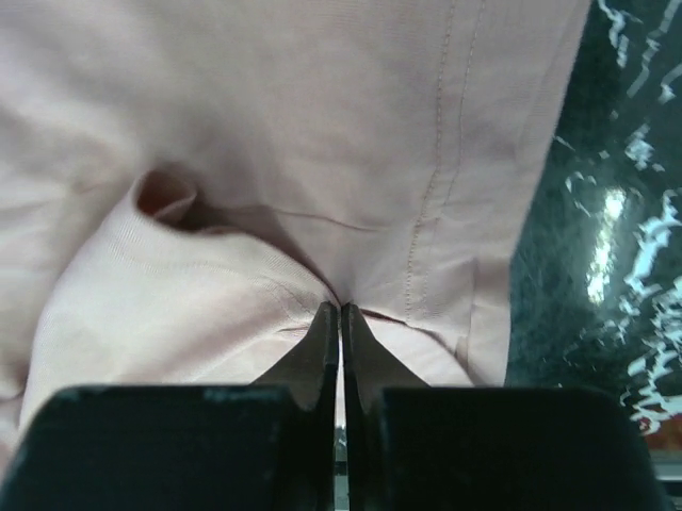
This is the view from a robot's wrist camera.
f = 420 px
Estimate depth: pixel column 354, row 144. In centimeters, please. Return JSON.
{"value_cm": 12.1}
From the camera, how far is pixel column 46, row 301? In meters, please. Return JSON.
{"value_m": 0.165}
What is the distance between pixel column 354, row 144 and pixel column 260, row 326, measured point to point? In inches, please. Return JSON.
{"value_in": 3.1}
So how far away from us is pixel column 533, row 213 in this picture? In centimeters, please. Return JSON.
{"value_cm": 14.1}
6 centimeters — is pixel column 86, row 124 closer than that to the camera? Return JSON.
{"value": false}
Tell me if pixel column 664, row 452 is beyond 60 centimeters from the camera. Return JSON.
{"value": false}
